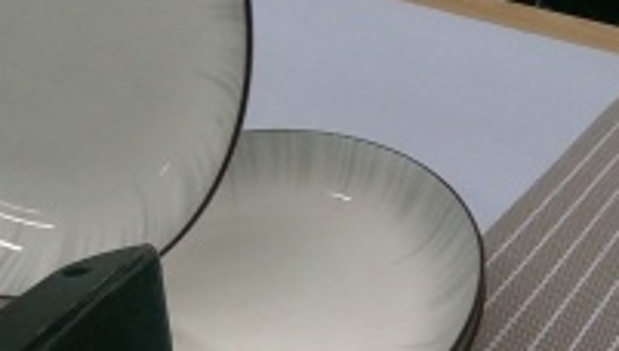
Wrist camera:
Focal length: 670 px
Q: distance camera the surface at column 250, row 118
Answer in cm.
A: 40 cm from the camera.
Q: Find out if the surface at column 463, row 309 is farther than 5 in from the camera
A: yes
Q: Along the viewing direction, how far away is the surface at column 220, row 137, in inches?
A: That's 8 in.
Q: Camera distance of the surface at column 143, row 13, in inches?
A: The camera is 9 in from the surface at column 143, row 13.
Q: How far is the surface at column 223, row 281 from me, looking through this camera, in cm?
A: It's 28 cm away.
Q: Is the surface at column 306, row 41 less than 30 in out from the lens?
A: yes
